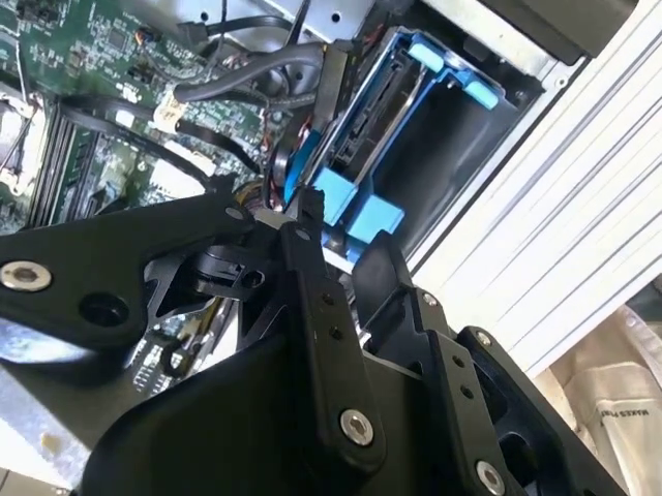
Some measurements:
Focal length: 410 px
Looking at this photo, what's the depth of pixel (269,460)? 6.2 centimetres
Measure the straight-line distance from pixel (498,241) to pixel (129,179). 34.5 centimetres
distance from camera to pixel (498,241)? 39.5 centimetres
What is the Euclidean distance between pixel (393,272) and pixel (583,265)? 35.9 centimetres
